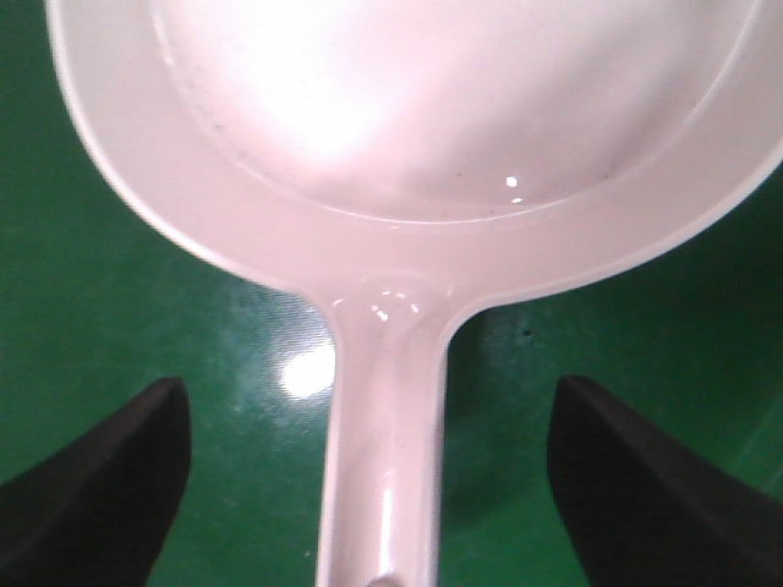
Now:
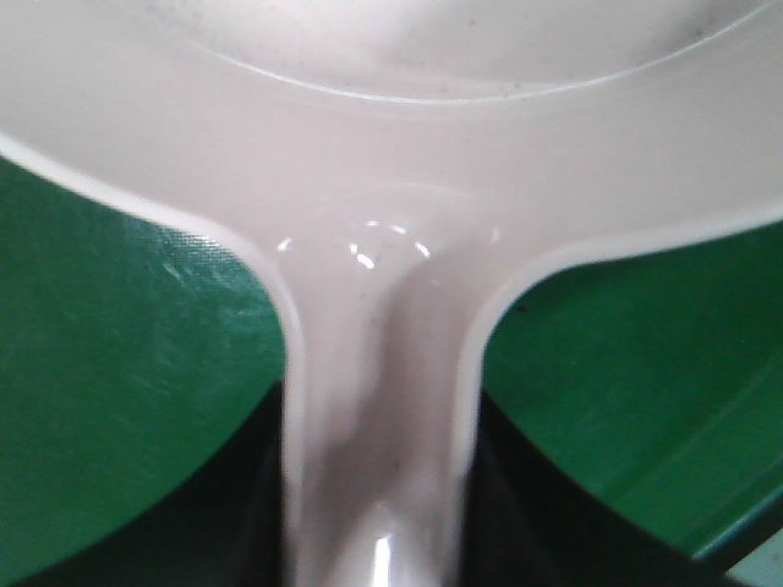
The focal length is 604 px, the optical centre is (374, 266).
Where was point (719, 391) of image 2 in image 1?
[719, 404]
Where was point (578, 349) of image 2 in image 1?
[587, 368]
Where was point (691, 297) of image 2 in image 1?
[674, 316]
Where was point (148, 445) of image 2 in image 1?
[239, 474]
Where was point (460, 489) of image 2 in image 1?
on the gripper
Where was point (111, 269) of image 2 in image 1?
[221, 317]
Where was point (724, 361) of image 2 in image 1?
[716, 374]
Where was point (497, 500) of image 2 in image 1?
on the gripper
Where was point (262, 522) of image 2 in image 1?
on the gripper
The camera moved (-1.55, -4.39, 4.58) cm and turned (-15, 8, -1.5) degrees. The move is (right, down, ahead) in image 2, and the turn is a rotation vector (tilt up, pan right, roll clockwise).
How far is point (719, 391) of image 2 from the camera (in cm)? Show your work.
Match in image 1: (719, 404)
Lens distortion: small
Corrected for the turn = (719, 404) rotated by (15, -8, 1.5) degrees = (606, 247)
Shift in y = 247 - 391 = -144 px
Pixels from centre = 247 - 266 = -19 px
Depth = (focal length * move down - pixels from centre * move ahead) / shift = (604 * (-4.39) - (-19) * 4.58) / (-144) = (-2651.56 - (-87.02)) / (-144) = -2564.54 / (-144) = 17.8 cm
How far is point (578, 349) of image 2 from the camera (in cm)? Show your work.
Match in image 1: (587, 368)
Lens distortion: small
Corrected for the turn = (587, 368) rotated by (15, -8, 1.5) degrees = (493, 212)
Shift in y = 212 - 349 = -137 px
Pixels from centre = 212 - 266 = -54 px
Depth = (focal length * move down - pixels from centre * move ahead) / shift = (604 * (-4.39) - (-54) * 4.58) / (-137) = (-2651.56 - (-247.32)) / (-137) = -2404.24 / (-137) = 17.5 cm
